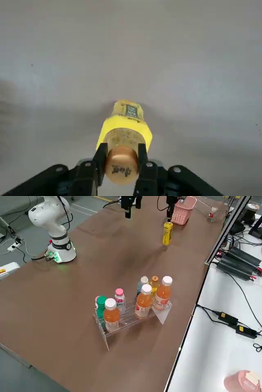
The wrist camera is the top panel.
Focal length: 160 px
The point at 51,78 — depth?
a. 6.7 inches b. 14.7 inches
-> b
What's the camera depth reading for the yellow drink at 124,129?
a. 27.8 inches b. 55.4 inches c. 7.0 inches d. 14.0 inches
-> c
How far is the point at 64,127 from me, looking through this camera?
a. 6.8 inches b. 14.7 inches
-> b
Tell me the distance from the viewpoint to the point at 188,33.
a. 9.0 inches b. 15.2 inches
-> b
